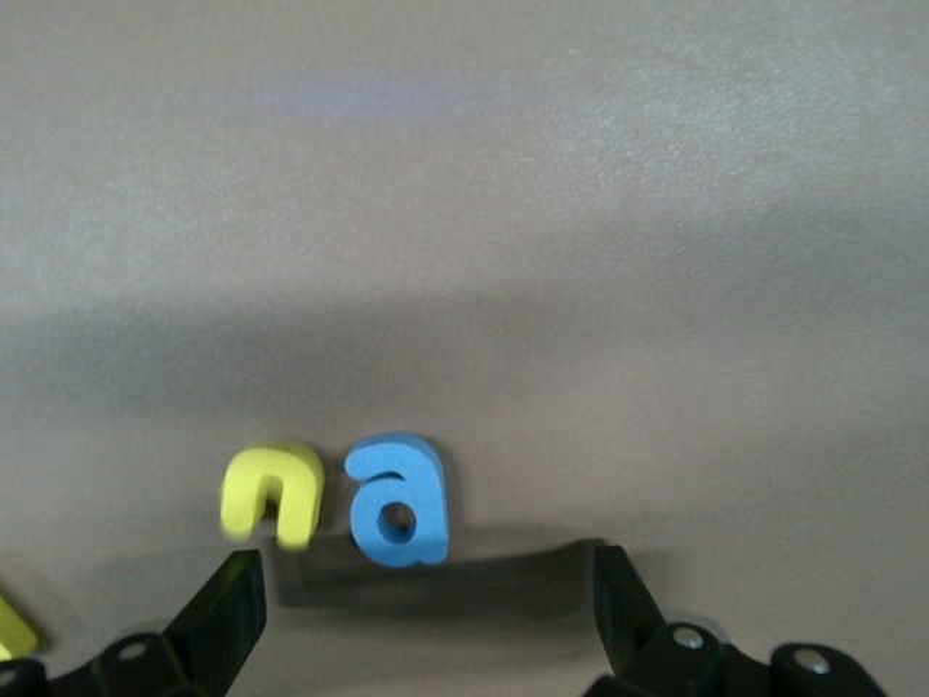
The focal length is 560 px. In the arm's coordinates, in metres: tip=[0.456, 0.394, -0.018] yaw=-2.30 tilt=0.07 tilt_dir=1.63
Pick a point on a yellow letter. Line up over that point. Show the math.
Yellow letter: at (279, 471)
Going straight down, the gripper lands at: (430, 555)
Gap right in the image ≈ -0.034 m
Gap up in the image ≈ 0.035 m
Image right, in the arm's axes = (cos(yaw), sin(yaw)) = (cos(-2.30), sin(-2.30)) = (-0.666, -0.746)
Image up, in the arm's axes = (-sin(yaw), cos(yaw)) = (0.746, -0.666)
Move = gap right · image right + gap up · image up = -0.034 · (-0.666, -0.746) + 0.035 · (0.746, -0.666) = (0.049, 0.002) m
Goal = tip + move = (0.456, 0.394) + (0.049, 0.002) = (0.505, 0.396) m
Length of the move = √(0.049² + 0.002²) = 0.049 m
Already lined up (within 0.02 m)? 0.049 ≥ 0.02, so no
